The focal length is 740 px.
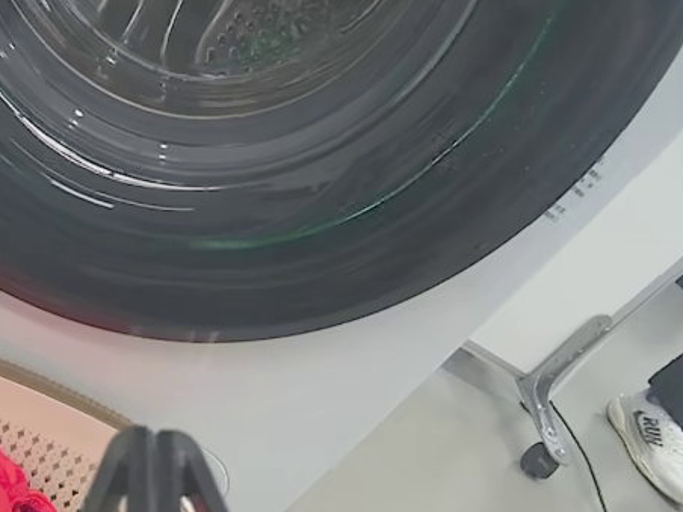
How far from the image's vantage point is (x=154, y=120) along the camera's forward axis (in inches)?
18.16

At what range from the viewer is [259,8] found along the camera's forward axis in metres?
0.452

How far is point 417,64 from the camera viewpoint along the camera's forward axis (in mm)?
437

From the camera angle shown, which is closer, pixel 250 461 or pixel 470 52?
pixel 470 52

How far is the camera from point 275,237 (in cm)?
44.7

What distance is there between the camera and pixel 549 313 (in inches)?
51.73

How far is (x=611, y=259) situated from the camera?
50.39 inches

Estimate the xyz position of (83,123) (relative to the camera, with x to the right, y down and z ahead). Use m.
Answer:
(-0.155, -0.083, 0.444)

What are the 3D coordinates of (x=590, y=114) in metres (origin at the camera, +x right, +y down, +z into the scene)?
(0.120, -0.069, 0.426)

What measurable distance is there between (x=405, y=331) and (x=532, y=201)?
14.0 cm

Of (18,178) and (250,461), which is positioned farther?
(250,461)

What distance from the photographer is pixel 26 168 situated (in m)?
0.425

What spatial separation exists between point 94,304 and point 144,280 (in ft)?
0.132

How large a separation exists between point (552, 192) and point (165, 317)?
229 millimetres

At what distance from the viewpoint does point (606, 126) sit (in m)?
0.425

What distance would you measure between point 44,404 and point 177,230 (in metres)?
0.178

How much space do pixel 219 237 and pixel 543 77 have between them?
187 millimetres

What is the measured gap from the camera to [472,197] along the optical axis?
44.6cm

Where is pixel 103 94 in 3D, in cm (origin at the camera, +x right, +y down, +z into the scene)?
(-14.4, -10.1, 44.9)

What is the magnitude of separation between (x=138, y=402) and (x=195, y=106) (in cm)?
22.3
